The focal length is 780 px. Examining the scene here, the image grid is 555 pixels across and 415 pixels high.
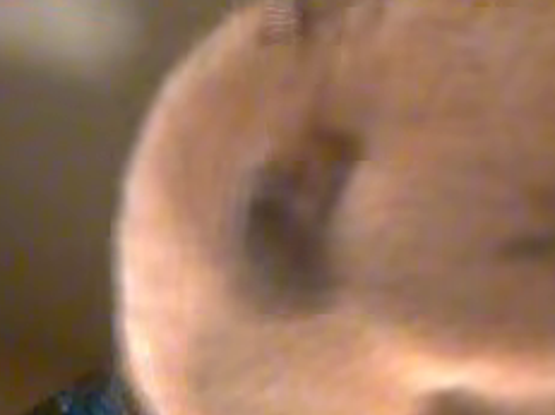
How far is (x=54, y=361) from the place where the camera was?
0.214m

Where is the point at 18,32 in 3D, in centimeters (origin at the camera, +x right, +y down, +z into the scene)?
(-5.8, -4.0, 18.5)

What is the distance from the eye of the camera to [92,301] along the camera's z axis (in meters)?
0.206

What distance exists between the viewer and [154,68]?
0.182 metres

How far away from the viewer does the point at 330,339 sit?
0.108 m

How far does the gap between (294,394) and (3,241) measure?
0.118 m

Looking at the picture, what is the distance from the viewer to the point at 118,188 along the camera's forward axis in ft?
0.636

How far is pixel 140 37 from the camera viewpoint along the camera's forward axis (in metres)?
0.180

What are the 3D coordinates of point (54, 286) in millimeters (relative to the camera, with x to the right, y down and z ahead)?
(-54, 19, 206)

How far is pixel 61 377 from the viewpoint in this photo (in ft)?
0.703

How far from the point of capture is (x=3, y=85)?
0.625 feet

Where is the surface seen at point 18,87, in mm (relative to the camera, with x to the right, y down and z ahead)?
(-59, -28, 190)

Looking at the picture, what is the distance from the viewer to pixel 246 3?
172 millimetres
